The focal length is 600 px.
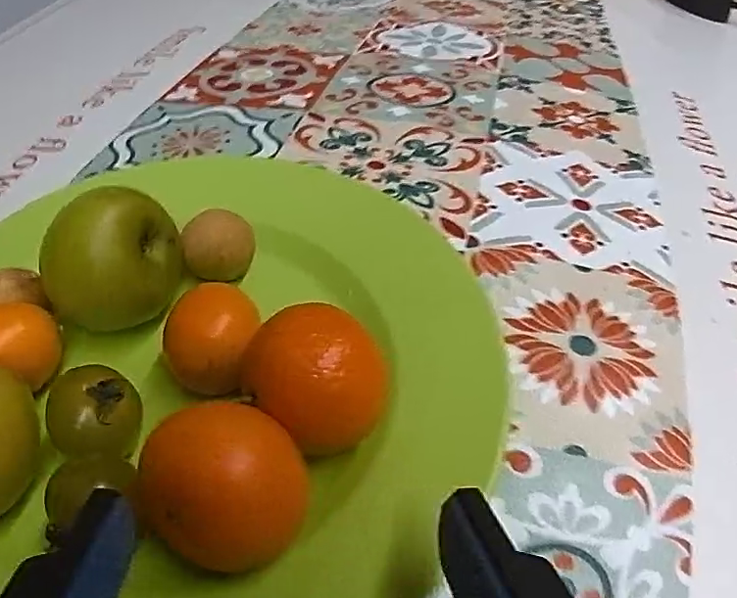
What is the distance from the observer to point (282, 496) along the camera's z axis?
132 mm

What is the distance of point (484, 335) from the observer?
181mm

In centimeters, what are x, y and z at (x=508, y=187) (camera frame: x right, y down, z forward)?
(6.6, -5.3, 27.7)

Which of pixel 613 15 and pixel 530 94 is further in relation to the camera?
pixel 613 15

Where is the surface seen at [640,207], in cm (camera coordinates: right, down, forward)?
(13.3, -4.5, 27.1)

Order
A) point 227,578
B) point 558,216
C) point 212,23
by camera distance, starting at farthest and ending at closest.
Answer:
point 212,23 > point 558,216 > point 227,578

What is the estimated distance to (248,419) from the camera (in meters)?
0.136

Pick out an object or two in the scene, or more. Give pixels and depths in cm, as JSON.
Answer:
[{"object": "green plate", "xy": [405, 290], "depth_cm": 20.0}, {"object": "large orange", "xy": [223, 485], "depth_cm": 12.6}]

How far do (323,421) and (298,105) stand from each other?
0.235 m

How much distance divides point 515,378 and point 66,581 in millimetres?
154

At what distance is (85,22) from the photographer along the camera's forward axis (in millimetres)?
493

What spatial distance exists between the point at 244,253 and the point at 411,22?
32.3cm

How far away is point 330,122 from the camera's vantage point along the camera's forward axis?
1.038 ft

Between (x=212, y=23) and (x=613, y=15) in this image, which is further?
(x=613, y=15)

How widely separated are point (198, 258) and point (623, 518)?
0.161m

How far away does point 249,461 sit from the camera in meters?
0.130

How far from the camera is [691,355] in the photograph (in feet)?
0.677

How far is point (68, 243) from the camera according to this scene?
169 mm
